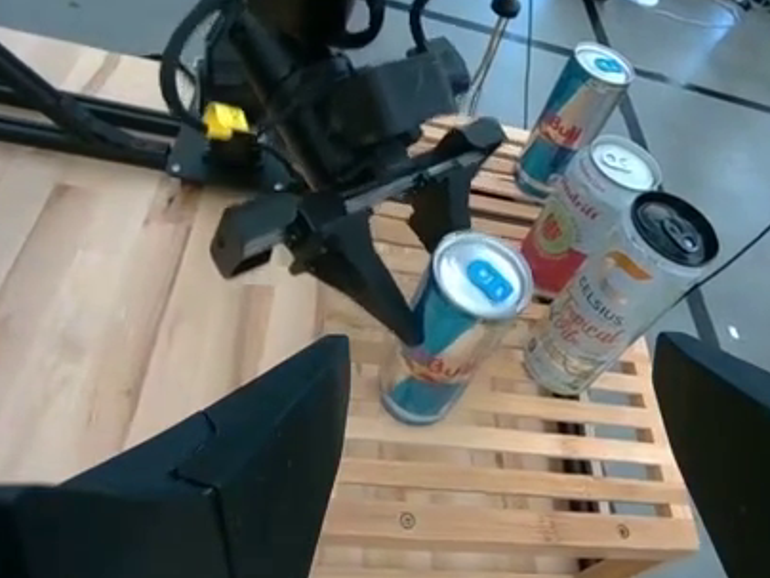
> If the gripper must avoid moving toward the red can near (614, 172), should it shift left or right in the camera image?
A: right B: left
B
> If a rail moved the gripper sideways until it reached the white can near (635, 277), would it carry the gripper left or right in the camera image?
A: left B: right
B
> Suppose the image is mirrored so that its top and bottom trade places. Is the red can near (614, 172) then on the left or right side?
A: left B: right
B
